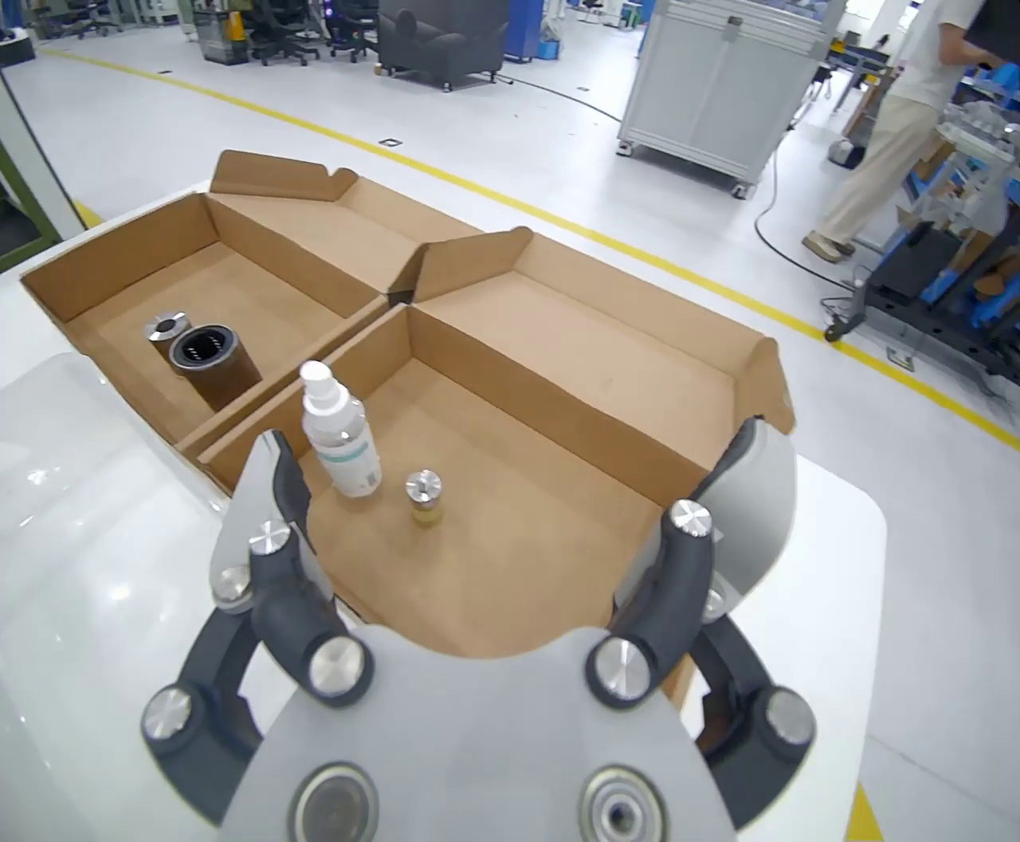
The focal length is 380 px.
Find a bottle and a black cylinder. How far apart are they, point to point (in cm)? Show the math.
Bottle: pixel (338, 438), depth ≈ 24.3 cm
Black cylinder: pixel (210, 359), depth ≈ 29.8 cm
Difference across the image ≈ 13.8 cm
Depth difference = 29.8 − 24.3 = 5.5 cm
Total distance = √(difference across the image² + depth difference²) = √(13.8² + 5.5²) = 14.9 cm
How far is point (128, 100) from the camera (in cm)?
239.3
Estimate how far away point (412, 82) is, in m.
3.001
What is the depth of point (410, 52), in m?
2.868
